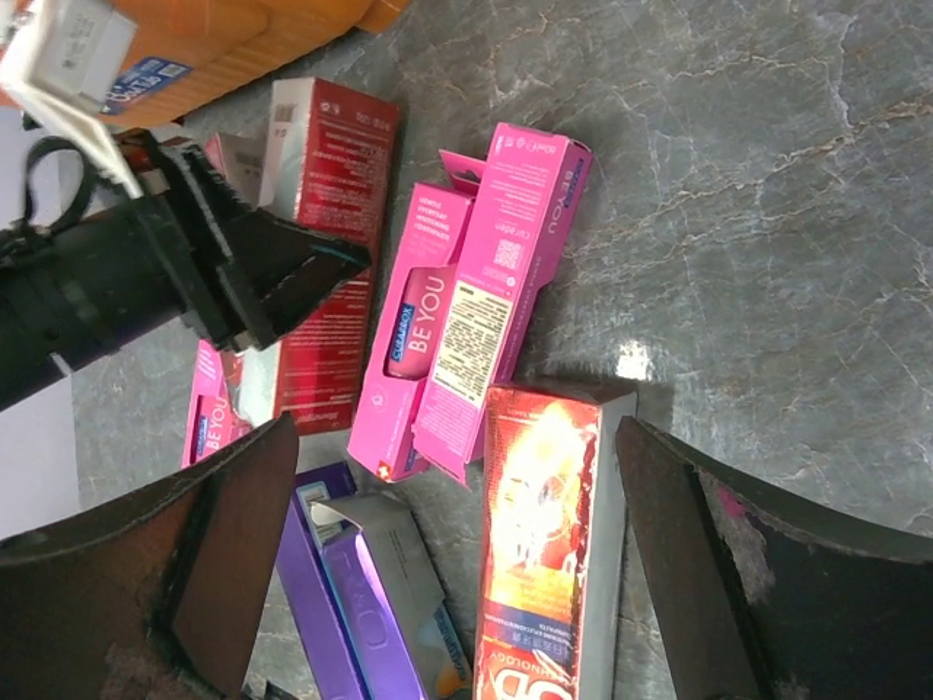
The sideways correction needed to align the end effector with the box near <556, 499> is 4.1 cm to the right.
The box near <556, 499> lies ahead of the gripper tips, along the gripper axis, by 2.7 cm.
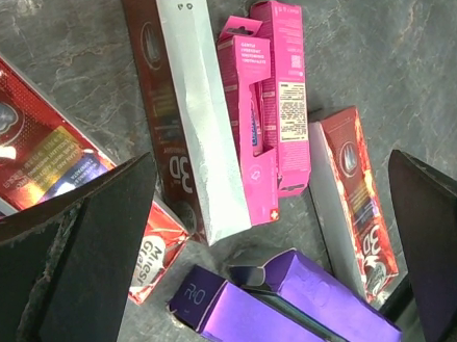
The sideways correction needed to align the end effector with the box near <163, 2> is 7.3 cm to the left.
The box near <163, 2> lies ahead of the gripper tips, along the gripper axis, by 14.8 cm.
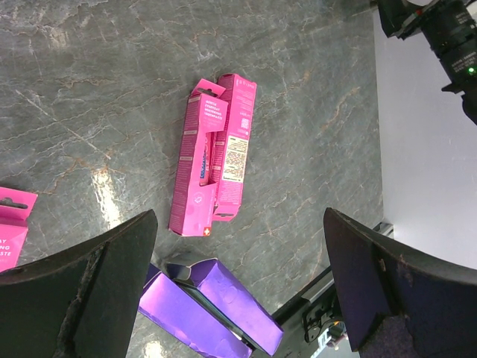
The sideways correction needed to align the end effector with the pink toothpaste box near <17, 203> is 18.3 cm to the left.
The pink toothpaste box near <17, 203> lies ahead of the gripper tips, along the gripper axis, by 5.6 cm.
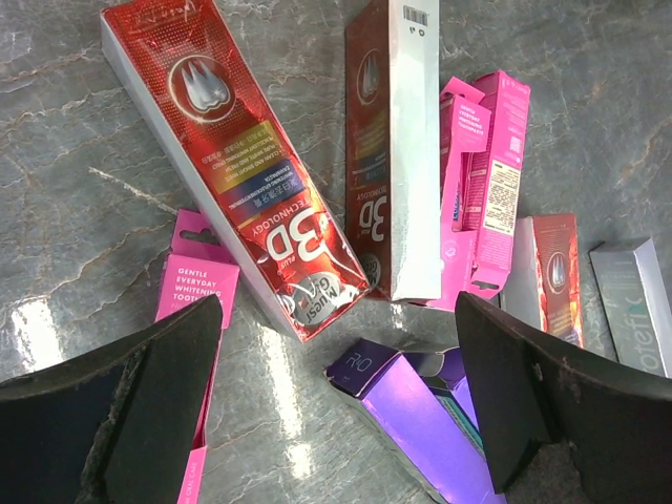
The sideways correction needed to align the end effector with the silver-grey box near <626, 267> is 28.1 cm to the right.
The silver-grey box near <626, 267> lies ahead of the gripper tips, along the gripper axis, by 16.3 cm.
